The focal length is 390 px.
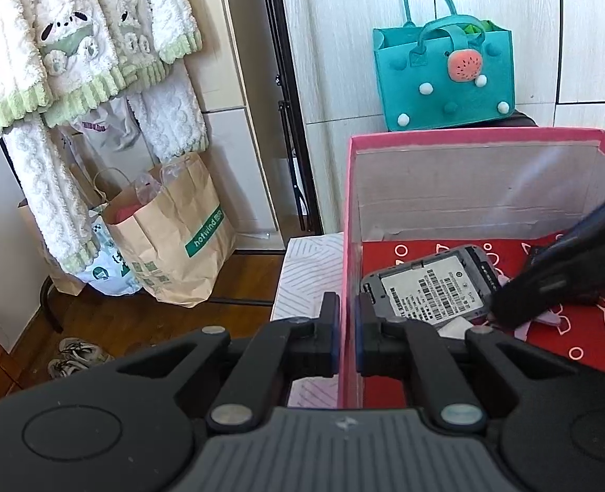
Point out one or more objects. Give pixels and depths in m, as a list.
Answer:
- teal felt bag [443, 81]: 0.692 m

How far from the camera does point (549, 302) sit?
0.408 ft

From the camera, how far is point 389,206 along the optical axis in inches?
11.54

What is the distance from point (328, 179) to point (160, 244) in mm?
480

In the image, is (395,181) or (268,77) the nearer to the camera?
(395,181)

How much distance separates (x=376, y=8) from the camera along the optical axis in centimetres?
76.5

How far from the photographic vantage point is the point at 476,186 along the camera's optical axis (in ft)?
0.895

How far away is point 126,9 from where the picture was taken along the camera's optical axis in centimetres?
68.0

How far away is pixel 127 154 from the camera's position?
1149 mm

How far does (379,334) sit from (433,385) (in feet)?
0.101

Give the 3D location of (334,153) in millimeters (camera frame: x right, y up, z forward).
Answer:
(82, 243, 1015)

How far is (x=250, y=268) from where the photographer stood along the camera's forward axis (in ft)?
4.347

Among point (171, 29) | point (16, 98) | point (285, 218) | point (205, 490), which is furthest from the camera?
point (285, 218)

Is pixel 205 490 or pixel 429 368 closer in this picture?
pixel 205 490

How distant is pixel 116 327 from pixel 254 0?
112.0cm

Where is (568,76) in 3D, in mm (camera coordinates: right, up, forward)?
(712, 447, 808)

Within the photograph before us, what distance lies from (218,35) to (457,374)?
3.480 ft

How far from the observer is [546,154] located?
0.247m
